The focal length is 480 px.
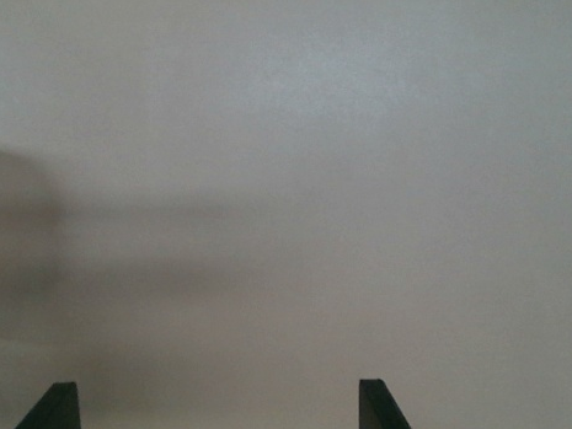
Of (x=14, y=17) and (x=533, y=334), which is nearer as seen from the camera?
(x=14, y=17)

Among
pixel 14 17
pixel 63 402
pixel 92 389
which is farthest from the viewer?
pixel 92 389

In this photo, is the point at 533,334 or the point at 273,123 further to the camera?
the point at 533,334

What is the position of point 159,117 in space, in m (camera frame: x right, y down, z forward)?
(-0.165, -0.126, 0.606)

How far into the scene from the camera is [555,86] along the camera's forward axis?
63.0 cm

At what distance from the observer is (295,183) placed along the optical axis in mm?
632

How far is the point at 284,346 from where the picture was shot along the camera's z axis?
0.673 metres

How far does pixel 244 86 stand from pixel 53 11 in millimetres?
257

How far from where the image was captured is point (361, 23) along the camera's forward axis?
60.2cm

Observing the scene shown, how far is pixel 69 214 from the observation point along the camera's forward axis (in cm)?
62.1

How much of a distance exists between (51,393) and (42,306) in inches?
22.41

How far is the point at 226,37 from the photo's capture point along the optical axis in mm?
594

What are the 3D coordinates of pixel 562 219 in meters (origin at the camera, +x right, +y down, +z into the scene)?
(0.370, 0.007, 0.663)

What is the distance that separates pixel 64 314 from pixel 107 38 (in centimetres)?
37.8

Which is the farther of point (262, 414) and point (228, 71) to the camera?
point (262, 414)

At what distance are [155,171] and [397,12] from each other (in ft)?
1.204

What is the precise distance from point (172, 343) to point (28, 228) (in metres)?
0.254

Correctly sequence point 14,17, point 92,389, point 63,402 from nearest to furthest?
point 63,402, point 14,17, point 92,389

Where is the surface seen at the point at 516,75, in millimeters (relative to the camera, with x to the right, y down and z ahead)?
(291, -177, 625)

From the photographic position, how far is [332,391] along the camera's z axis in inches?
27.16

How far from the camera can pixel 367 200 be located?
643mm

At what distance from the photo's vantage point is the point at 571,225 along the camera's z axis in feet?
2.181

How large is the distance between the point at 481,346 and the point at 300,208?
0.325 metres
